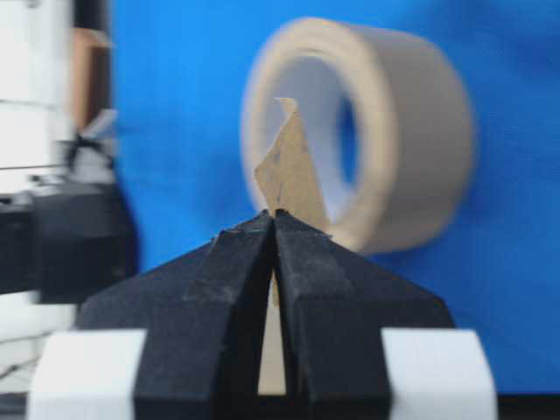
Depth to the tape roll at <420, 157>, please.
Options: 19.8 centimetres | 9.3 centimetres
19.8 centimetres
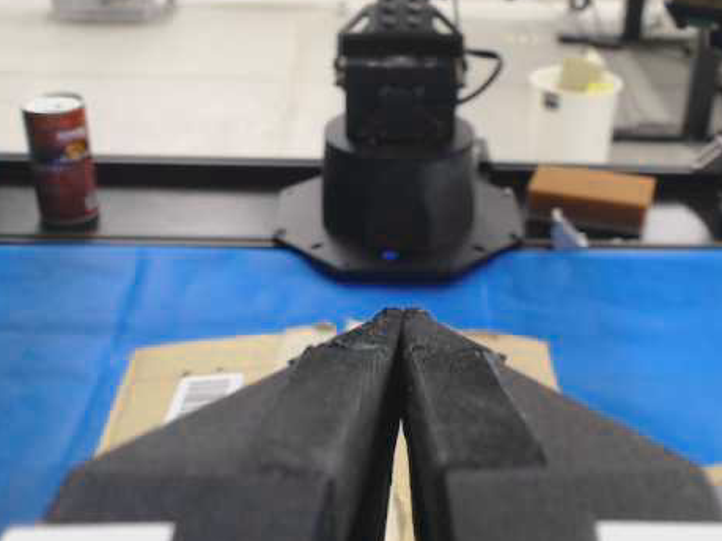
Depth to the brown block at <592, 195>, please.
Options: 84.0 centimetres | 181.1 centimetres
84.0 centimetres
